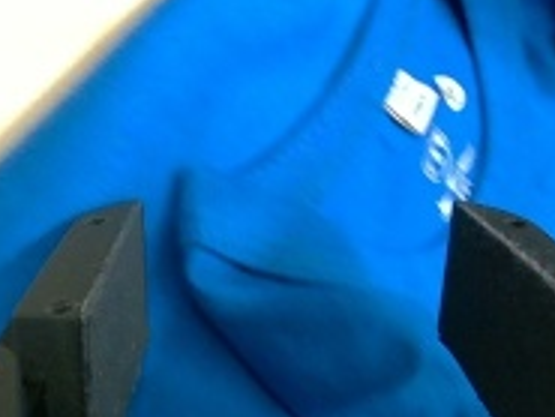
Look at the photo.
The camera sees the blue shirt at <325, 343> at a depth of 4.6 in.
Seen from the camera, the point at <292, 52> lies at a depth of 6.0 in.
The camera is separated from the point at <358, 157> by 6.2 in.
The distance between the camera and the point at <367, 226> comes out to 5.9 in.
